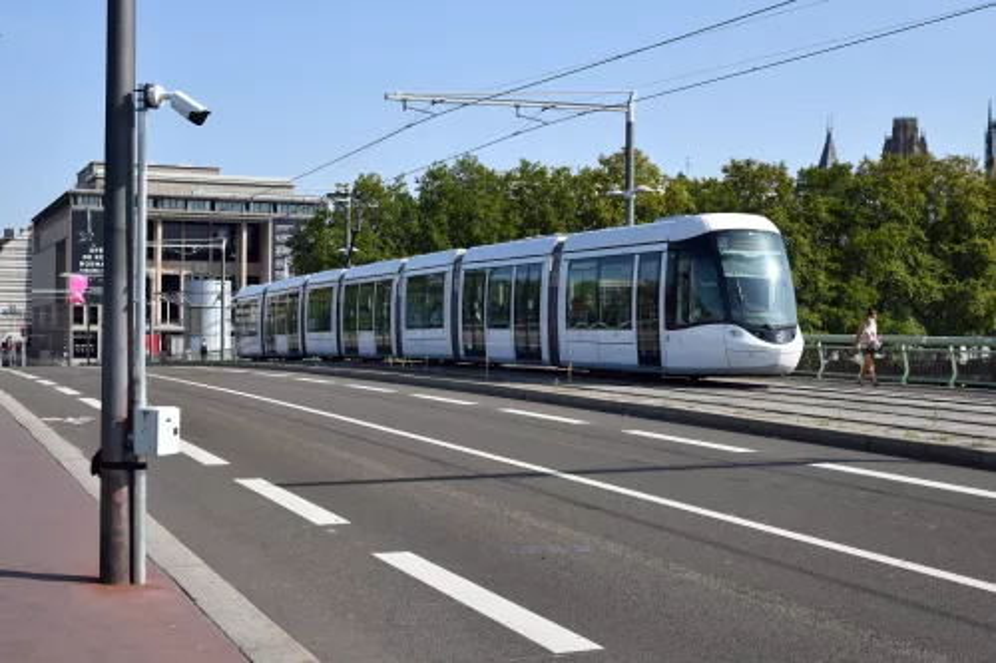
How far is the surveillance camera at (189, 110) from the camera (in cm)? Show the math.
Edges: (167, 95), (206, 120)
Physical span ≈ 27.0 cm
Span in the image = √((206 − 167)² + (120 − 95)²) = 46 px
Focal length ≈ 1330 px
Distance from the camera = focal length × physical span ÷ span in the image = 1330 × 27.0 ÷ 46 = 780.7 cm
